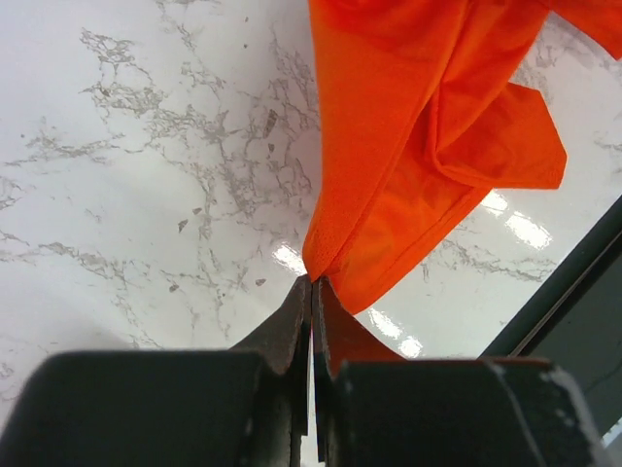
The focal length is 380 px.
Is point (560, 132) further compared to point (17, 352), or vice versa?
point (17, 352)

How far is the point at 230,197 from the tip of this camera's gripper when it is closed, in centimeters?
22.9

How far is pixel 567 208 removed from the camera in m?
0.355

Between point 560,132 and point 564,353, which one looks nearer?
point 560,132

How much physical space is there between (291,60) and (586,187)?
29.7 centimetres

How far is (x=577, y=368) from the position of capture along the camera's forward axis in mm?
371

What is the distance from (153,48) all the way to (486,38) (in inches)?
11.49

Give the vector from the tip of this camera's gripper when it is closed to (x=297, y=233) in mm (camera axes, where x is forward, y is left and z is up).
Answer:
(213, 16, 20)

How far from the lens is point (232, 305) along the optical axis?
1.220 ft

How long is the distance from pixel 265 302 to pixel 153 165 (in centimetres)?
16.7

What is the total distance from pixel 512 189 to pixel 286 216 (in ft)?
0.699

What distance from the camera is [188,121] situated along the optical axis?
0.349 meters

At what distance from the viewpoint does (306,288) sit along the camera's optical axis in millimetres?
127

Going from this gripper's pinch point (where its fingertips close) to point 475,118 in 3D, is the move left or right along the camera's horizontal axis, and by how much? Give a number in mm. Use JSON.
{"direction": "right", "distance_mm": 137}

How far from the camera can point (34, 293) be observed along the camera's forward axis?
0.373 meters

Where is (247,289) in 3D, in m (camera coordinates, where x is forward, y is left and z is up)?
(0.369, 0.067, -0.053)

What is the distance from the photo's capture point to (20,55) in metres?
0.344

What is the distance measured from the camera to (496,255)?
362 mm

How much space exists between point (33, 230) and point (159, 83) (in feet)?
0.618

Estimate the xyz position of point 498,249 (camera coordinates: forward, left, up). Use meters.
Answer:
(0.361, -0.173, -0.014)

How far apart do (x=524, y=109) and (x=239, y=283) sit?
11.95 inches

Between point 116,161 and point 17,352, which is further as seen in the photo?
point 17,352

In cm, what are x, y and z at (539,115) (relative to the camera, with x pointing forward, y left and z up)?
(33.4, -19.8, 10.6)

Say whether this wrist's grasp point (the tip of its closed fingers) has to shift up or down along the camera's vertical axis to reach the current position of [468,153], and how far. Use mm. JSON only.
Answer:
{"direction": "up", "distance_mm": 89}

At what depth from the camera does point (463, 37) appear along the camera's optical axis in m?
0.315
